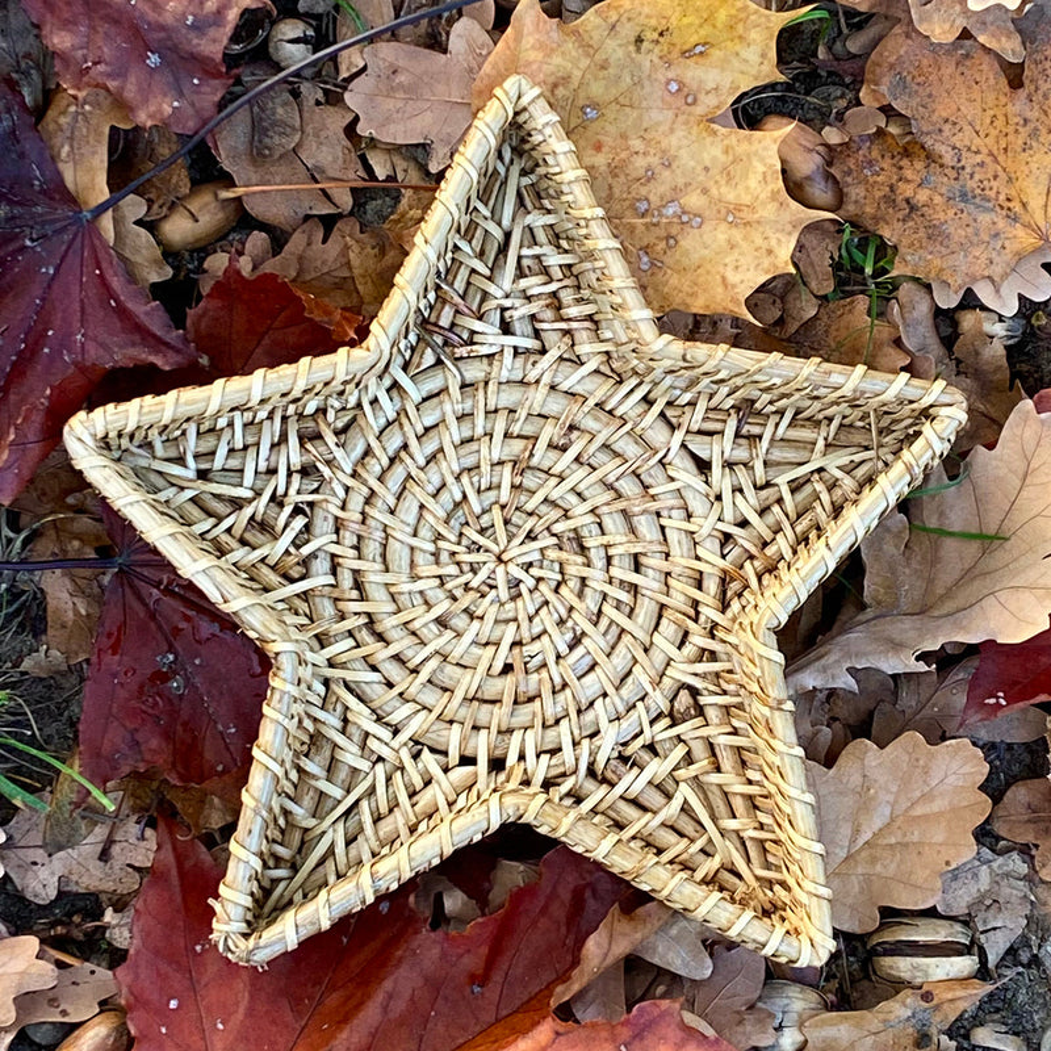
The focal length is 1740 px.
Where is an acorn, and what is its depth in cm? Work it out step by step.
Pixel: (921, 951)
Edges: (869, 950), (976, 955)
Span in the image = √((976 − 869)² + (955 − 950)²) = 107 px
Actual span ≈ 2.7 cm
Depth = focal length × actual span / span in the image = 1740 × 2.7 / 107 = 43.9 cm
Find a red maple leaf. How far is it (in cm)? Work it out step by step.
Pixel: (167, 678)
Edges: (107, 507), (193, 783)
Span in the image = √((193 − 107)² + (783 − 507)²) = 289 px
Actual span ≈ 6.7 cm
Depth = focal length × actual span / span in the image = 1740 × 6.7 / 289 = 40.3 cm
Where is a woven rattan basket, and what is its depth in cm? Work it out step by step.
Pixel: (519, 564)
Edges: (467, 137), (585, 853)
Span in the image = √((585 − 467)² + (853 − 137)²) = 726 px
Actual span ≈ 16.9 cm
Depth = focal length × actual span / span in the image = 1740 × 16.9 / 726 = 40.5 cm
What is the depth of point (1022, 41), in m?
0.42
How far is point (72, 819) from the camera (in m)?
0.43
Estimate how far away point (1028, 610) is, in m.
0.41
